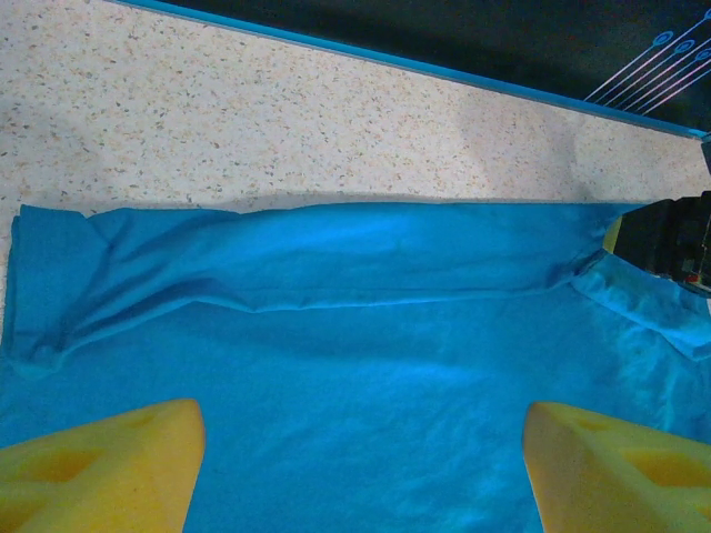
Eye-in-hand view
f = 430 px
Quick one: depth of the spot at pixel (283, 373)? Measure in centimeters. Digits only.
26

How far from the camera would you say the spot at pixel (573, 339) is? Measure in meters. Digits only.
0.37

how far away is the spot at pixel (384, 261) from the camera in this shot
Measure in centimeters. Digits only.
32

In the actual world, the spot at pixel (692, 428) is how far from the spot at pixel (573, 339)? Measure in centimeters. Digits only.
15

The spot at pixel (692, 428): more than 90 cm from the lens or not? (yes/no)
no

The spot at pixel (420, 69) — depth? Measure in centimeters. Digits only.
42

